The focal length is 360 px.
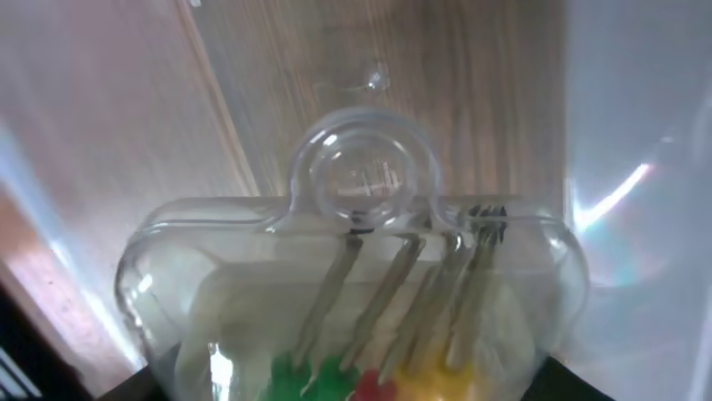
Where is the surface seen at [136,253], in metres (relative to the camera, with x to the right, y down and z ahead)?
(-0.138, 0.035, 0.229)

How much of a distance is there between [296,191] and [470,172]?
0.305 feet

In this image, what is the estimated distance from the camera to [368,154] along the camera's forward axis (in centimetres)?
18.7

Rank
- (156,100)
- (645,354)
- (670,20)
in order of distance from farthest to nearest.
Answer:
(645,354), (156,100), (670,20)

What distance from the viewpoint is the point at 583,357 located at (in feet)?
0.747

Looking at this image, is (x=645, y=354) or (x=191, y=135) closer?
(x=191, y=135)

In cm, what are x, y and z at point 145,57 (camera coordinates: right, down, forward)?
(-10.3, -7.0, 17.7)

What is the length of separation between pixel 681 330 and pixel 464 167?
16.9 centimetres

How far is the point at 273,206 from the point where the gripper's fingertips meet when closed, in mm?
124

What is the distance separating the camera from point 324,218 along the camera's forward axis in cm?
20.6

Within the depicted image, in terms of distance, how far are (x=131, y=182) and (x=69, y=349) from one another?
17.3 centimetres

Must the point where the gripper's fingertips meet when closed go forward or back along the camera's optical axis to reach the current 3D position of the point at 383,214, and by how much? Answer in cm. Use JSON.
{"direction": "forward", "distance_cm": 10.6}

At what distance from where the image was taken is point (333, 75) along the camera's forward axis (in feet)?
0.563

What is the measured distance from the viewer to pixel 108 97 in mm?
188

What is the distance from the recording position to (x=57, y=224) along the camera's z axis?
0.745ft

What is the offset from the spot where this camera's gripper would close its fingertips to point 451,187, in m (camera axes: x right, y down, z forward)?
(0.052, -0.041, 0.095)

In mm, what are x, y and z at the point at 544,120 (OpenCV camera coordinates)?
(91, -37, 170)

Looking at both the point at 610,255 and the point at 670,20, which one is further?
the point at 610,255

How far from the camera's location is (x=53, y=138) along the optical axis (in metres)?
0.201

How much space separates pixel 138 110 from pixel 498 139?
0.186 m

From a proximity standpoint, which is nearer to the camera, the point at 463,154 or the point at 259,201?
the point at 463,154

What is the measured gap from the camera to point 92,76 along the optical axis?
0.184 meters

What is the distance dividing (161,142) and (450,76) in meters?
0.154

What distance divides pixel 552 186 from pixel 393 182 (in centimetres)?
8.1

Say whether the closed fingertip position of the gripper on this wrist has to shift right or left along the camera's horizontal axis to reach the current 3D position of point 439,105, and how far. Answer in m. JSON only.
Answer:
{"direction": "right", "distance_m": 0.042}

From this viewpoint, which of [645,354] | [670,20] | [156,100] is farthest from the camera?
[645,354]

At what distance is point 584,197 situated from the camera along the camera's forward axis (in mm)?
184
